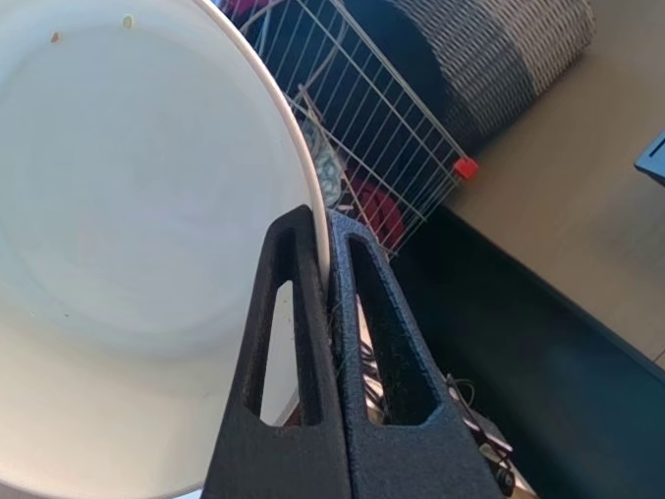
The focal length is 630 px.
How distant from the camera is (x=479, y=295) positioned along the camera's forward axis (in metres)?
1.06

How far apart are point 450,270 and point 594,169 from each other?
11.06 inches

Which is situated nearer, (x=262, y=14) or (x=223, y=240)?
(x=223, y=240)

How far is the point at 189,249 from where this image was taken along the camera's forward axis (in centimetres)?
15.5

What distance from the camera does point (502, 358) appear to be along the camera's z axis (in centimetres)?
98.3

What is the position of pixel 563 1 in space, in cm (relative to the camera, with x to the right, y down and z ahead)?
(36.7, -39.9, 105.4)

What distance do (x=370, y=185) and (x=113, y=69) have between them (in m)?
0.95

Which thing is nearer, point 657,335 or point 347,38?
point 657,335

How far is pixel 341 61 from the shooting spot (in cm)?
99.0

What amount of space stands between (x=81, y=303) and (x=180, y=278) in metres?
0.03

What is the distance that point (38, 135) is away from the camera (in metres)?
0.15

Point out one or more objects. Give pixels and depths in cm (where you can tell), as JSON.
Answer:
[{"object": "wire rack", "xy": [364, 123]}, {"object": "cream-white dish", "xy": [29, 211], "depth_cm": 15.5}]

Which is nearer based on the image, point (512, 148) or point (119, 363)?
point (119, 363)

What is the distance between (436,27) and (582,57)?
0.903 feet

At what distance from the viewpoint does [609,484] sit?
805mm

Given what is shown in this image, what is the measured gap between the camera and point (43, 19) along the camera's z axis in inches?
5.16

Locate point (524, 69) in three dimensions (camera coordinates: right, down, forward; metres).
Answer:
(0.312, -0.297, 1.077)

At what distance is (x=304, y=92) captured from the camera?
3.317 ft
